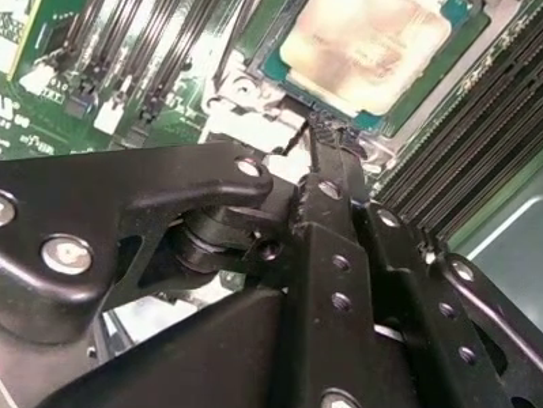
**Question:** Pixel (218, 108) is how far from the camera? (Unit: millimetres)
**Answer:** The camera is 186 millimetres from pixel (218, 108).

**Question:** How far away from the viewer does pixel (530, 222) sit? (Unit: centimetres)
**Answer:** 20.1 centimetres from the camera.

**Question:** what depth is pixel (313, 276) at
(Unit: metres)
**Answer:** Pixel (313, 276) sits about 0.085 metres away.

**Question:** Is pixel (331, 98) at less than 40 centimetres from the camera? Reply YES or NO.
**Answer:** YES.

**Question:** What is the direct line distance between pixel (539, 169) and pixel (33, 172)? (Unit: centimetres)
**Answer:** My estimate is 18.3 centimetres.

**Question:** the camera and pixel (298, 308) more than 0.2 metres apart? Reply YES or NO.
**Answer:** NO.

